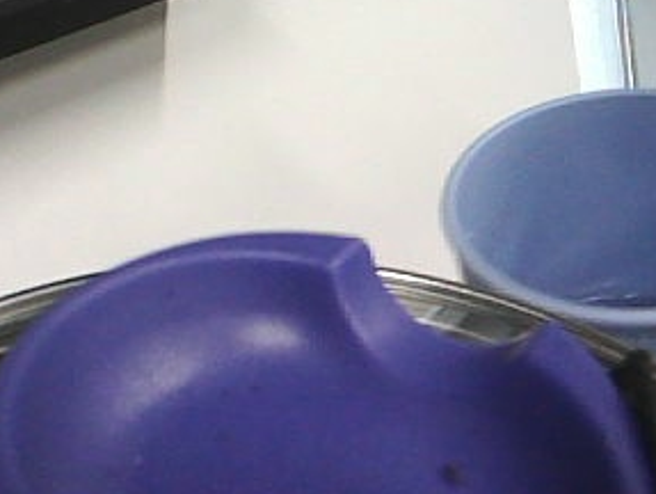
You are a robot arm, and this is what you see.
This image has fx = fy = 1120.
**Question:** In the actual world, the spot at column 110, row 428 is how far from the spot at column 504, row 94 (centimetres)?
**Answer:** 71.2

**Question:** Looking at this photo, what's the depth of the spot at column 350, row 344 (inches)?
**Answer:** 4.2

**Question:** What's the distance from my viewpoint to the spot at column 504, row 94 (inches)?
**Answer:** 30.9

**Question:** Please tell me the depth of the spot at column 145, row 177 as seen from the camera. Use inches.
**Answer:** 21.7

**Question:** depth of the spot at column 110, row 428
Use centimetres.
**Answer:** 9.8

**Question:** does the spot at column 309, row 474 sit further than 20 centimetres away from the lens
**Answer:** nope

